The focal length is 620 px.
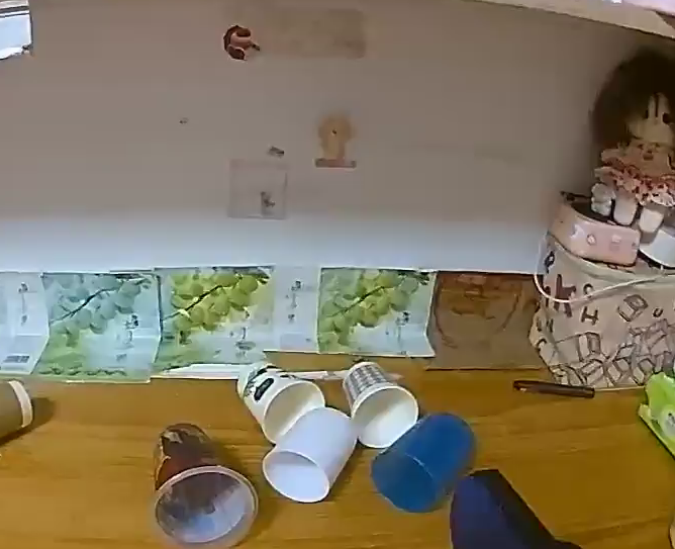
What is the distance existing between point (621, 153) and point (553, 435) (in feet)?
1.158

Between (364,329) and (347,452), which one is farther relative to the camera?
(364,329)

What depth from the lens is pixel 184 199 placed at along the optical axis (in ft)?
2.404

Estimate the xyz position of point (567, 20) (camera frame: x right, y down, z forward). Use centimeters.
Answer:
(30.9, -31.7, 71.3)

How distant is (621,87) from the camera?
72.7cm

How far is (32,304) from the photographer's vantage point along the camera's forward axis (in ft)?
2.462

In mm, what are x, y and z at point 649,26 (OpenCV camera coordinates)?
(265, -196, 432)

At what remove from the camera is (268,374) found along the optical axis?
0.634 metres

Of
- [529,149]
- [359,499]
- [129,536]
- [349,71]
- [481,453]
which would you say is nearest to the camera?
[129,536]

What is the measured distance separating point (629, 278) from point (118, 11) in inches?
26.52

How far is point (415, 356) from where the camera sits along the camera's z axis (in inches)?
31.97

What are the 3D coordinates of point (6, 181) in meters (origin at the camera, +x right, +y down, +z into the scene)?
(-0.403, -0.120, 0.684)

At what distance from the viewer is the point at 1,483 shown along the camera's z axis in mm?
509

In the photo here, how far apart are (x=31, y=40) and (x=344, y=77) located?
0.369 meters

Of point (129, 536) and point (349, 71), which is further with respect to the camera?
point (349, 71)

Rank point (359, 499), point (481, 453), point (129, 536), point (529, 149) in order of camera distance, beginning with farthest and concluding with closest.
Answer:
point (529, 149) → point (481, 453) → point (359, 499) → point (129, 536)

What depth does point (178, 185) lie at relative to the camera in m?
0.724

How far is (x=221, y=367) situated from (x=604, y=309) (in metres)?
0.482

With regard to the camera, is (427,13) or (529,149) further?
(529,149)

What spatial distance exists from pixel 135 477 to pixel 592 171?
2.255ft

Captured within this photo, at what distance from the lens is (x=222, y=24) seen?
25.97 inches

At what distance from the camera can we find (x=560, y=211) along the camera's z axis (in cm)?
77.3

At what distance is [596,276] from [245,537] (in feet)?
1.641
